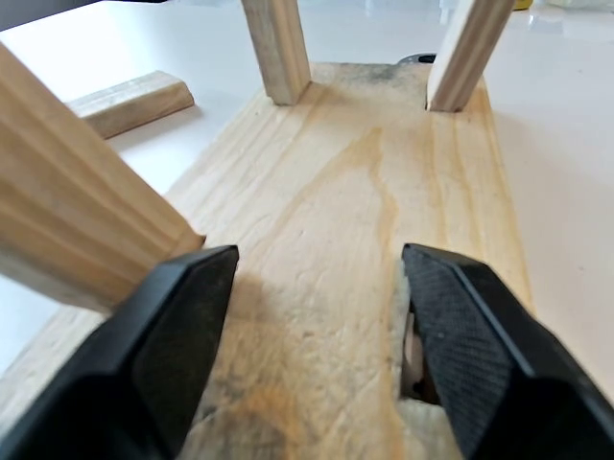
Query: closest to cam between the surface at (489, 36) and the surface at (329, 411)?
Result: the surface at (329, 411)
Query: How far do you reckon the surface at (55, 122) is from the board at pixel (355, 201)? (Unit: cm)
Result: 9.5 cm
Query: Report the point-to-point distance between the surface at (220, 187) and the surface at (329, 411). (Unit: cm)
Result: 10.4 cm
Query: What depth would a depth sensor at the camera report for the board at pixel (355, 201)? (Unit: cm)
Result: 12.0 cm
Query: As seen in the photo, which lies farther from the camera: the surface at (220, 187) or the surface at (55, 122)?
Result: the surface at (220, 187)
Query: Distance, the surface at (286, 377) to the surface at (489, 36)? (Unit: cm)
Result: 16.8 cm
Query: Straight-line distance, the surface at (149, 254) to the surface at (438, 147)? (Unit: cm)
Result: 13.1 cm
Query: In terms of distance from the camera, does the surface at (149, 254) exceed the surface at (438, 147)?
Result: no
